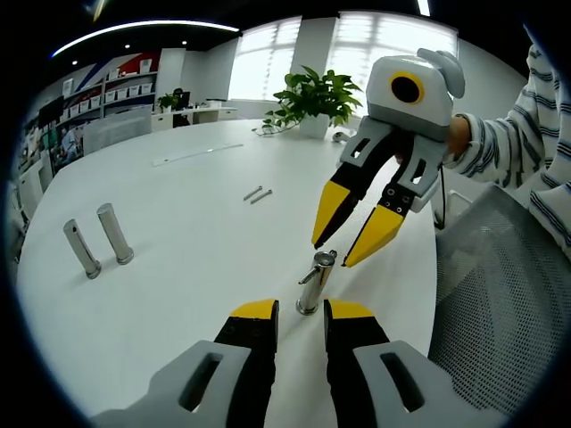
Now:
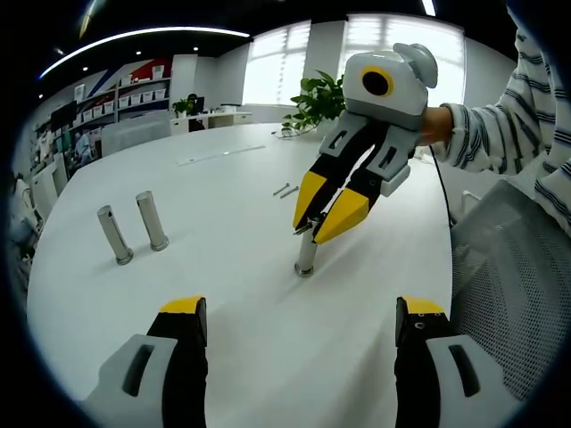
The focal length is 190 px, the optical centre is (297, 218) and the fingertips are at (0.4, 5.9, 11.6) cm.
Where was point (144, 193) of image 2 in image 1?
[104, 207]
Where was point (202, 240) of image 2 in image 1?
[167, 253]
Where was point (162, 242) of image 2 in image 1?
[127, 255]
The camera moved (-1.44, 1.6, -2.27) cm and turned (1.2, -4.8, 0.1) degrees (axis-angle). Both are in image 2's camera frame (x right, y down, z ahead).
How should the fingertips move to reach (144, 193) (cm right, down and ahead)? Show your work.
Same point in image 1: (104, 207)
Lens distortion: too large to triangulate
Depth by eye ≈ 14.5 cm
Right of the camera ≈ -15.7 cm
Down from the camera ≈ -2.5 cm
Offset = (right, down, depth) − fingertips = (-15.7, -2.5, 14.5) − (0.4, 5.9, 11.6) = (-16.1, -8.4, 2.9) cm
Would closing now pinch that exact spot? no
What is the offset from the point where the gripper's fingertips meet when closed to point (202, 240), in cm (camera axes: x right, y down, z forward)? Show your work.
Same point in image 1: (167, 253)
Lens distortion: too large to triangulate
Depth by eye ≈ 19.7 cm
Right of the camera ≈ -10.8 cm
Down from the camera ≈ 2.5 cm
Offset = (right, down, depth) − fingertips = (-10.8, 2.5, 19.7) − (0.4, 5.9, 11.6) = (-11.2, -3.4, 8.1) cm
Would closing now pinch that exact spot? no
